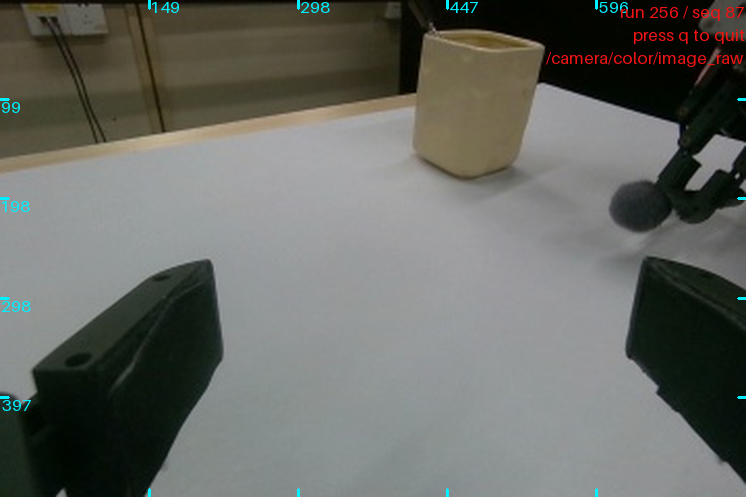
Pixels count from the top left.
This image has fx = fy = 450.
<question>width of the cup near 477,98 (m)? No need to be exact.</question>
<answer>0.10 m</answer>
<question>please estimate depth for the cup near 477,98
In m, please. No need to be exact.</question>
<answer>0.35 m</answer>
